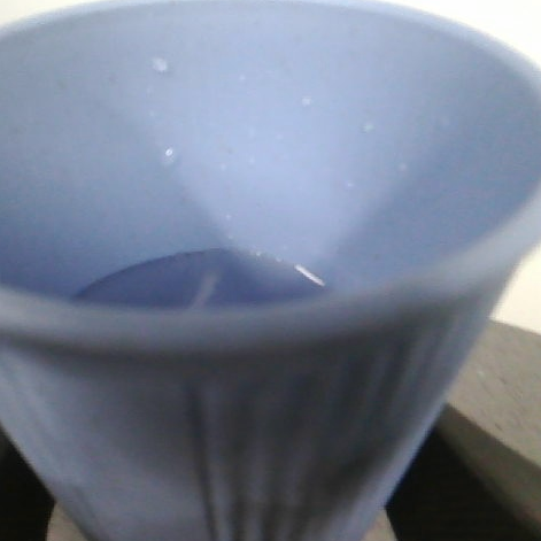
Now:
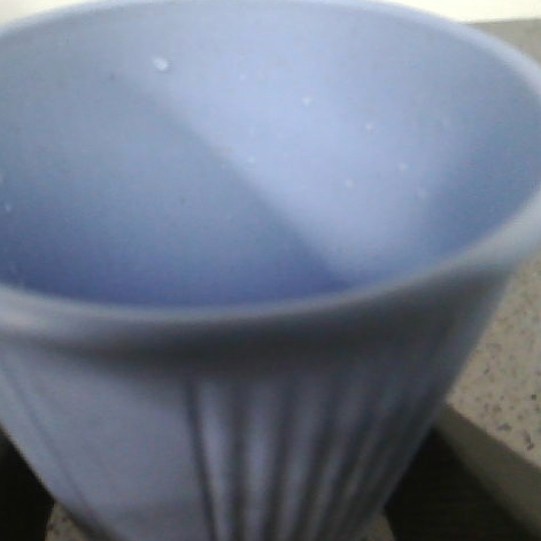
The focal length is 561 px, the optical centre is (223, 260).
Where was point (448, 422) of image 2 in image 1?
on the gripper
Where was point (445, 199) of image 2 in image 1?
moved
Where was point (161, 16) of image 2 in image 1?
moved
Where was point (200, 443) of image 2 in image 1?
moved
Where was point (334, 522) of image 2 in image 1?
on the gripper
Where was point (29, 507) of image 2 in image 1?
on the gripper
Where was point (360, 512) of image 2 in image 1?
on the gripper
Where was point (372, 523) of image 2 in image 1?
on the gripper
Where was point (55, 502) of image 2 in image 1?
on the gripper
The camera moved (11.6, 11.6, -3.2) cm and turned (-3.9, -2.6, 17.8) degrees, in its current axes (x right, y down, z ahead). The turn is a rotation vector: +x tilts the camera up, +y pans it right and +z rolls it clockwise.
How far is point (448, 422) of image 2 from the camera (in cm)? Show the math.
Same point in image 1: it moves with the camera, so can't triangulate
Depth ≈ 8.7 cm
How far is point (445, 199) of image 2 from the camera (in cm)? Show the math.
Same point in image 1: it moved, so can't triangulate
Depth ≈ 8.1 cm
